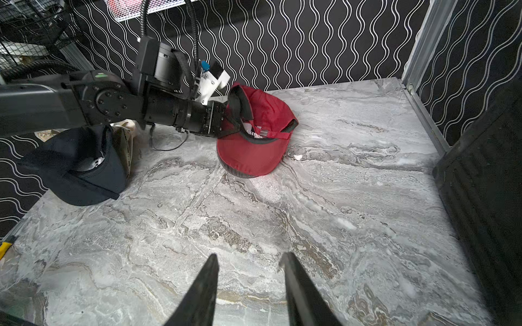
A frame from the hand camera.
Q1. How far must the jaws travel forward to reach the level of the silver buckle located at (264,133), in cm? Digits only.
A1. 40.2

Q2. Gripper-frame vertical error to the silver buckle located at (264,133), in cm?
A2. down by 7.2

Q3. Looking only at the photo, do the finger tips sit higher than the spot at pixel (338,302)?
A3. yes

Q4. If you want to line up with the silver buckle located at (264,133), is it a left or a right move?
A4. right

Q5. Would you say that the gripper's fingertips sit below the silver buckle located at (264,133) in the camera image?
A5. yes

